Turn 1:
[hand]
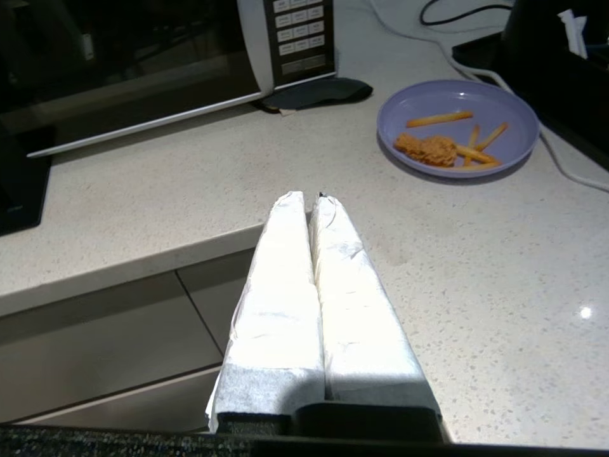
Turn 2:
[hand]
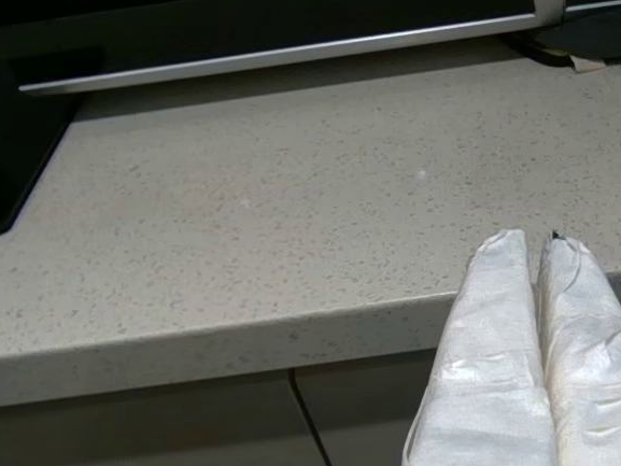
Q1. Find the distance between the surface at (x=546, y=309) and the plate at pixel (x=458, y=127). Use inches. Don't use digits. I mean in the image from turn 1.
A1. Eleven inches.

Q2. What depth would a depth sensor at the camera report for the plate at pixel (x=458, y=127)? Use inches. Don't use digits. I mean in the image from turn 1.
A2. Twenty-two inches.

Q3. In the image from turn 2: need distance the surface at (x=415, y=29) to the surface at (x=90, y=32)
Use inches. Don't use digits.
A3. Eight inches.

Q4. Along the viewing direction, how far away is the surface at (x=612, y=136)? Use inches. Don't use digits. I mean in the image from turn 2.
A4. Sixteen inches.

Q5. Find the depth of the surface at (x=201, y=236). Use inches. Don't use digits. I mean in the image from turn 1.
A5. Twenty inches.

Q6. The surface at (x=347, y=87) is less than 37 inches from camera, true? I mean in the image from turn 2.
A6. Yep.

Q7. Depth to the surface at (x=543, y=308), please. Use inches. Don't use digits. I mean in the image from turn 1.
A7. Sixteen inches.

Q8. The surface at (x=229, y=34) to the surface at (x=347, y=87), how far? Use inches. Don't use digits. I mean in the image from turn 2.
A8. Three inches.

